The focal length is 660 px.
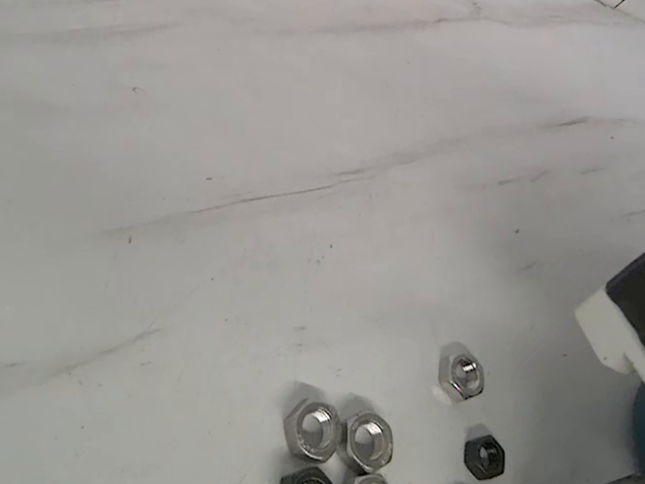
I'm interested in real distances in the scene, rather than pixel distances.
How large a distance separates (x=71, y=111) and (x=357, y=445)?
0.205 metres

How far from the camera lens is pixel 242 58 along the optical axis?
37.1cm

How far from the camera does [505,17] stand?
49.4cm

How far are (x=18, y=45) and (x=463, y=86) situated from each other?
0.285 meters

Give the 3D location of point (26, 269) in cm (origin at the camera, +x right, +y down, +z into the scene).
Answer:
(-13.0, 1.1, 28.1)

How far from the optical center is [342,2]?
0.423 metres

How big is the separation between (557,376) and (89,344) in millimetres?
262

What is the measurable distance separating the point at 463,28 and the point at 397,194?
0.495 ft

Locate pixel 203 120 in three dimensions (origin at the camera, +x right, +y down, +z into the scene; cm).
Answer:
(-6.5, -6.3, 34.6)

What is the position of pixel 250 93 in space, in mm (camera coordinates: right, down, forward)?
(-42, -81, 367)

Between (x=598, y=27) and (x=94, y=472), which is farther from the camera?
(x=598, y=27)

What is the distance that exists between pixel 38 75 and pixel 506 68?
1.059 feet

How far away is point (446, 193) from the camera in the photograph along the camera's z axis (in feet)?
1.342

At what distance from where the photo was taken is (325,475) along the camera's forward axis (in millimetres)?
317

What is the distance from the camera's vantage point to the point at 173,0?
0.363m

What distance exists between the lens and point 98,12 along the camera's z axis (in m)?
0.337

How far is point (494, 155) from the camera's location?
44.0 cm

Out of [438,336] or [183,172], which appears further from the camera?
[438,336]

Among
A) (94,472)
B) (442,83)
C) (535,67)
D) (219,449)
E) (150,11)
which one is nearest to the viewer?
(94,472)

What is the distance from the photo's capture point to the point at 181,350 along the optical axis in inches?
11.97

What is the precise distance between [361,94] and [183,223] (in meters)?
0.146

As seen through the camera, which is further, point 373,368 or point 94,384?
point 373,368

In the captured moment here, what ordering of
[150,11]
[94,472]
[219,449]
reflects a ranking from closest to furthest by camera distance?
[94,472]
[219,449]
[150,11]
